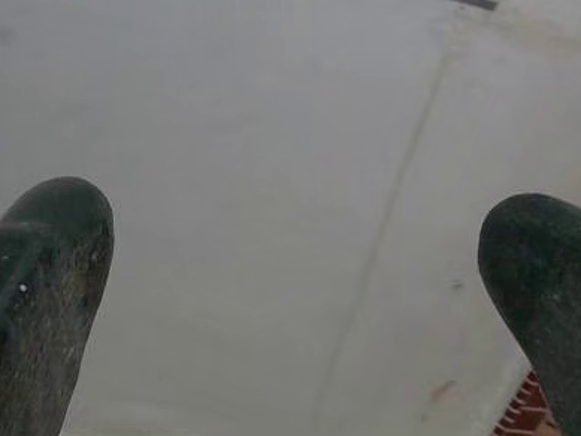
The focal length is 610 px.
How much is the distance from the point at [27, 241] to the point at [363, 61]? [centimeters]
63.0 cm.
How much is the distance from the point at [82, 32] to the point at [72, 218]? [centimeters]
58.7 cm.
How much is the distance from the point at [6, 354] to the point at [369, 241]? [centimeters]
74.8 cm.
Estimate how far from the lens the point at [72, 218] is. [centimeters]
8.5 cm.
Less than 10 cm between the lens and the point at [27, 241]?
Yes.
How far into the scene is the point at [578, 84], counting from the camera? [centimeters]
72.5 cm.
